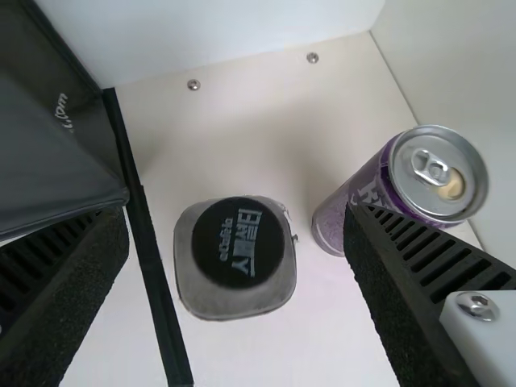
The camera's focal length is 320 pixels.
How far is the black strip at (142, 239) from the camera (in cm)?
27.4
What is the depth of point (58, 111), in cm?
18.3
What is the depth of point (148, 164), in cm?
30.8
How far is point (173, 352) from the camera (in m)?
0.261
